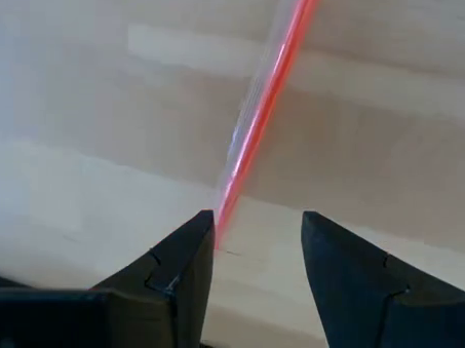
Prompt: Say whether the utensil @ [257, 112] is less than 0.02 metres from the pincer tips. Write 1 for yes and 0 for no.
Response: 0

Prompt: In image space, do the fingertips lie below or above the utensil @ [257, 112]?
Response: below

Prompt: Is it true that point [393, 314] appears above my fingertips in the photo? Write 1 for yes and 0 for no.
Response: 0

